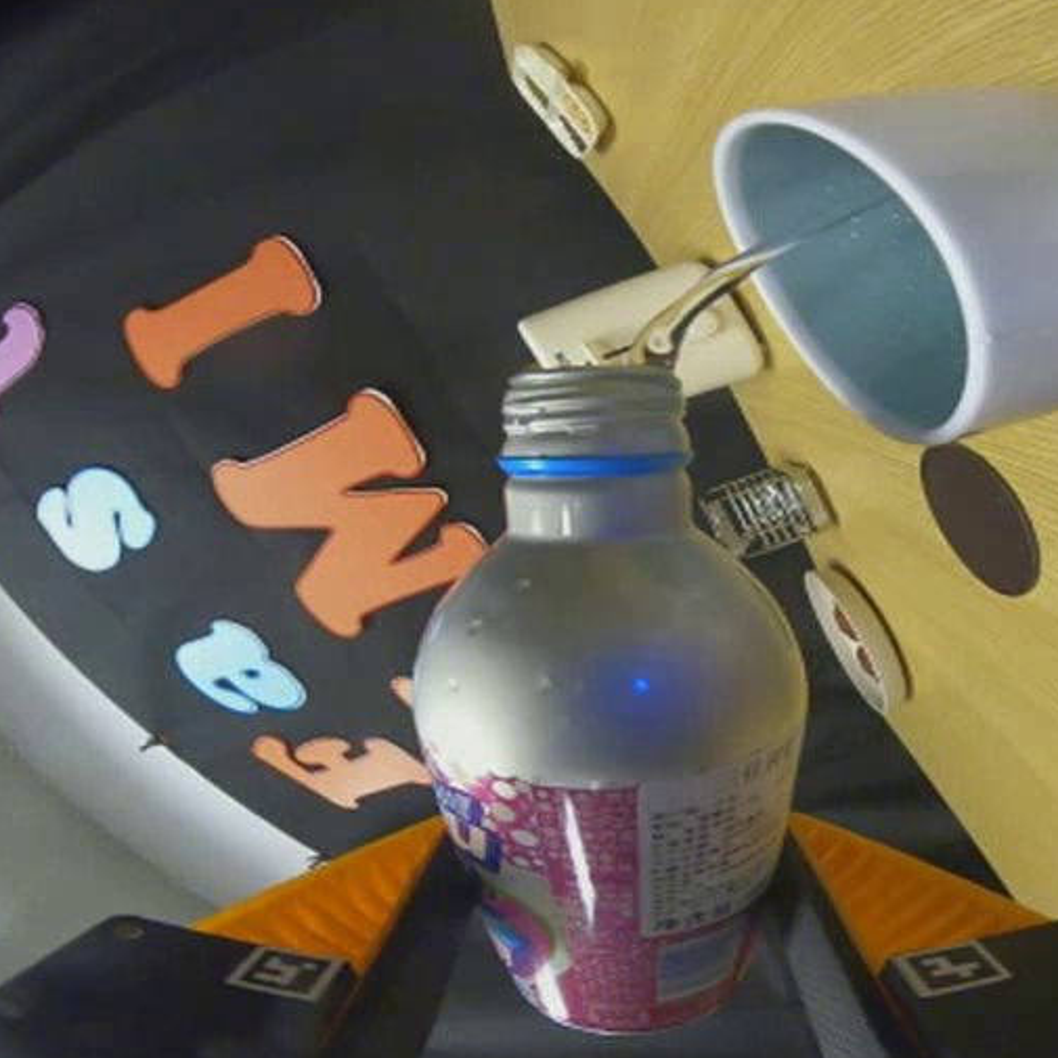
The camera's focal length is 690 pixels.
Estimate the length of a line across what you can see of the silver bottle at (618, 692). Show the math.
Real size ≈ 6.3 cm
Edge pixels: (426, 757), (792, 635)
Size in the image = √((792 − 426)² + (757 − 635)²) = 386 px
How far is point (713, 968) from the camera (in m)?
0.121
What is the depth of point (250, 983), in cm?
7.0
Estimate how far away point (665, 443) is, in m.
0.101
